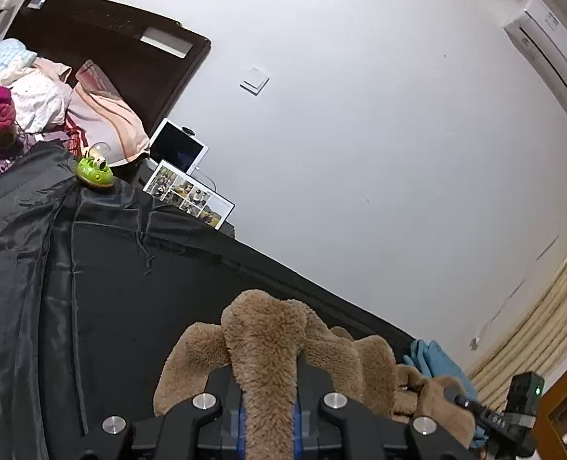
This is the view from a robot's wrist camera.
Q1. Is it the case that the brown fleece garment at pixel (273, 352) is closer to the camera than the black sheet at pixel (32, 276)?
A1. yes

Q2. Need to know how much deeper the spot at pixel (191, 162) is than the spot at pixel (21, 203). In centimeters, please. Use a full sentence.
A2. Relative to the camera, the spot at pixel (191, 162) is deeper than the spot at pixel (21, 203) by 70.6 cm.

Q3. depth from camera for the spot at pixel (217, 344)
In centimeters, please. Use a full sentence.
A3. The range from the camera to the spot at pixel (217, 344) is 10.5 cm.

Q4. Roughly how far is the black sheet at pixel (32, 276) from the brown fleece garment at pixel (273, 352) in the actual scene, in centimeters? Use a full sentence.
A4. The Euclidean distance from the black sheet at pixel (32, 276) to the brown fleece garment at pixel (273, 352) measures 26.6 cm.

